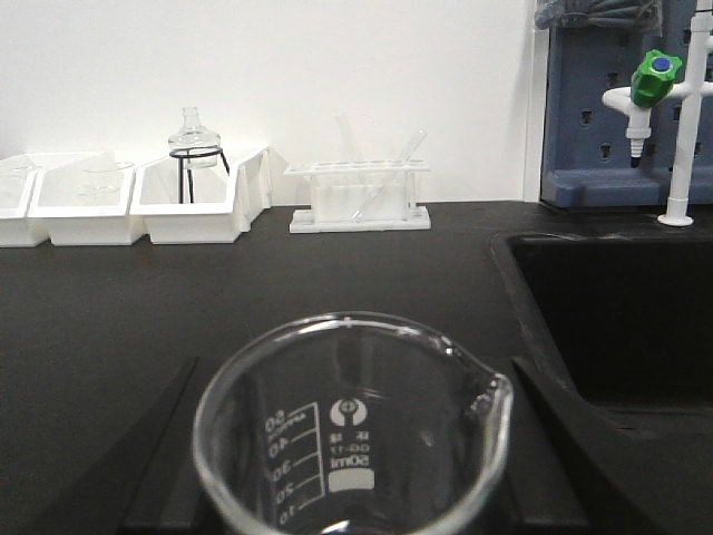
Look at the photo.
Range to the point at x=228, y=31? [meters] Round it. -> Looks like 0.91 m.
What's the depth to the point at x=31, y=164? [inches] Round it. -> Maybe 40 in.
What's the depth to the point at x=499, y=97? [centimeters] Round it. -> 90 cm from the camera.
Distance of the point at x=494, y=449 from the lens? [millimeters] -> Looks like 90 mm.
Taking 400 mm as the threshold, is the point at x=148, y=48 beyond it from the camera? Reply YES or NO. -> YES
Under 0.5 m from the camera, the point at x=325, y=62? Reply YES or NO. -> NO
